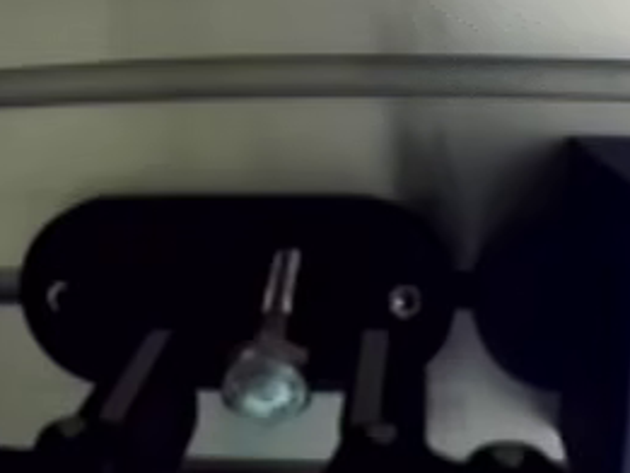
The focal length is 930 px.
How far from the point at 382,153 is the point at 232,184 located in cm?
3.6

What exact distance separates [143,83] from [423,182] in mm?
71

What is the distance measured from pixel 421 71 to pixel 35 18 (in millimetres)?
94

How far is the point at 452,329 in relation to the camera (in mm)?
209

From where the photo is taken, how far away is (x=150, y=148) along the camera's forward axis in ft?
0.712

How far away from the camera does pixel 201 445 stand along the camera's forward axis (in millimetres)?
232

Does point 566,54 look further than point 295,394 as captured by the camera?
Yes

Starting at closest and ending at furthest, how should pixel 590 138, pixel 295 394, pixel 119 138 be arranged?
pixel 295 394 → pixel 590 138 → pixel 119 138

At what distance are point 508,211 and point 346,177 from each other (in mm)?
38

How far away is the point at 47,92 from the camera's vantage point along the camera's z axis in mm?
223

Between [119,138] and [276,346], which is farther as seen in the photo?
[119,138]

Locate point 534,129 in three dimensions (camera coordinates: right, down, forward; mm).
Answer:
(50, -25, 207)

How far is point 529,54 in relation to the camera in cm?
20.2

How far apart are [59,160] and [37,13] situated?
0.119 feet

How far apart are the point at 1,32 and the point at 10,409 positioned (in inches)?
3.84

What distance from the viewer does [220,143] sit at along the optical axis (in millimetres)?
215

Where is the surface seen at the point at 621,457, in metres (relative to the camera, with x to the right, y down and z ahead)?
(0.052, 0.038, 0.148)

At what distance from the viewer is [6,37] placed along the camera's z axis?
8.42 inches

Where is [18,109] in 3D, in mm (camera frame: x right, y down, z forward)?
(-73, -31, 218)

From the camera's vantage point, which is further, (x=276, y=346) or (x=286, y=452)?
(x=286, y=452)

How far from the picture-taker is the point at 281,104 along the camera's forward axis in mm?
211

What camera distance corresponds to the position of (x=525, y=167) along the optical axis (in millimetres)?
209

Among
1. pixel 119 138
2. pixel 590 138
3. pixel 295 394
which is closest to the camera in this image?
pixel 295 394
